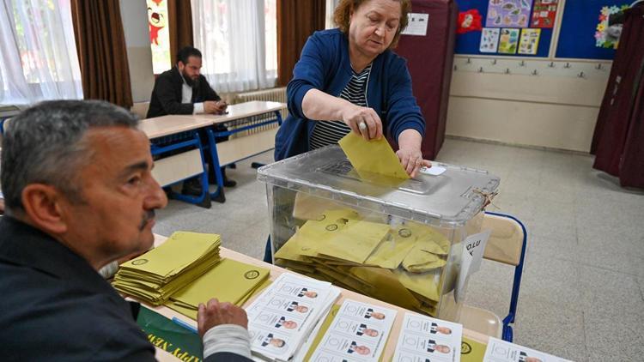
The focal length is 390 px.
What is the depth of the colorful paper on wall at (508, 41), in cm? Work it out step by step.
Endpoints: (508, 28), (508, 54)
Actual span ≈ 34.8 cm
Span in pixels = 54 - 28 = 26 px
Distance = focal length * actual span / span in pixels = 390 * 34.8 / 26 = 522.0 cm
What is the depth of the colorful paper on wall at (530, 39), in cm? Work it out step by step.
Endpoints: (529, 28), (529, 55)
Actual span ≈ 34.6 cm
Span in pixels = 55 - 28 = 27 px
Distance = focal length * actual span / span in pixels = 390 * 34.6 / 27 = 499.8 cm
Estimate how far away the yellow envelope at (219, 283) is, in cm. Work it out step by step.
Endpoints: (170, 300), (269, 271)
Actual span ≈ 24.4 cm
Span in pixels = sqrt((269 - 170)^2 + (300 - 271)^2) = 103 px
Distance = focal length * actual span / span in pixels = 390 * 24.4 / 103 = 92.4 cm
